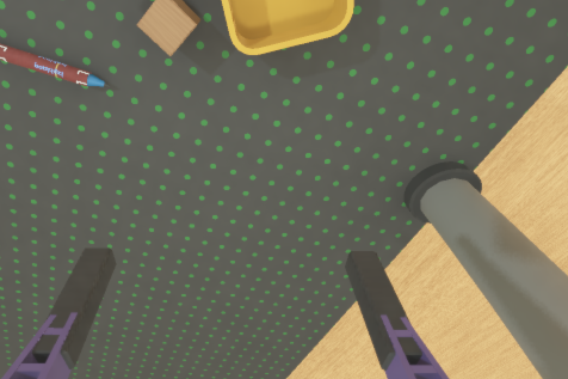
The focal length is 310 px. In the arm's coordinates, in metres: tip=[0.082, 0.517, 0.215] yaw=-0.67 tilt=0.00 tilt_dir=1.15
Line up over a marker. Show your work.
Marker: pixel (30, 61)
Where the gripper would land: (235, 66)
Error right in the image ≈ -0.205 m
Error up in the image ≈ 0.004 m
Image right, in the arm's axes = (cos(yaw), sin(yaw)) = (cos(-0.67), sin(-0.67)) = (0.784, -0.621)
Image up, in the arm's axes = (-sin(yaw), cos(yaw)) = (0.621, 0.784)
Move = error right × image right + error up × image up = -0.205 × (0.784, -0.621) + 0.004 × (0.621, 0.784) = (-0.158, 0.130) m
Target = tip + move = (0.082, 0.517) + (-0.158, 0.130) = (-0.076, 0.647) m
Length of the move = √((-0.158)² + 0.130²) = 0.205 m
Lined up already (within 0.02 m)? 0.205 ≥ 0.02, so no
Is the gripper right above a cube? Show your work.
Cube: pixel (168, 22)
Where the gripper would land: (235, 66)
Error right in the image ≈ -0.059 m
Error up in the image ≈ 0.047 m
Image right, in the arm's axes = (cos(yaw), sin(yaw)) = (cos(-0.67), sin(-0.67)) = (0.784, -0.621)
Image up, in the arm's axes = (-sin(yaw), cos(yaw)) = (0.621, 0.784)
Move = error right × image right + error up × image up = -0.059 × (0.784, -0.621) + 0.047 × (0.621, 0.784) = (-0.017, 0.073) m
Target = tip + move = (0.082, 0.517) + (-0.017, 0.073) = (0.065, 0.590) m
Length of the move = √((-0.017)² + 0.073²) = 0.075 m
Lined up (within 0.02 m)? 0.075 ≥ 0.02, so no
